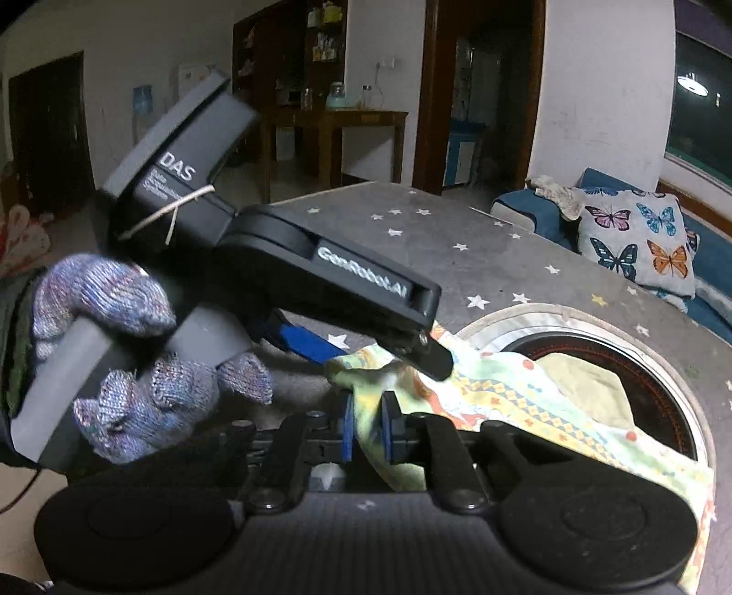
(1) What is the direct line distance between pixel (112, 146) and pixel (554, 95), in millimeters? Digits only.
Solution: 4396
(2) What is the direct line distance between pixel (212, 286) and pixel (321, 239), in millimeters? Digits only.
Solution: 47
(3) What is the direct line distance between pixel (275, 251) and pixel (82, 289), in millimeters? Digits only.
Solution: 76
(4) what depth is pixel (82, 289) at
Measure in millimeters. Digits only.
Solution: 90
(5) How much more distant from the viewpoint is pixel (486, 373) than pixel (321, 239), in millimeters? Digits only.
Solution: 130
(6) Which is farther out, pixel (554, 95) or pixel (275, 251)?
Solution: pixel (554, 95)
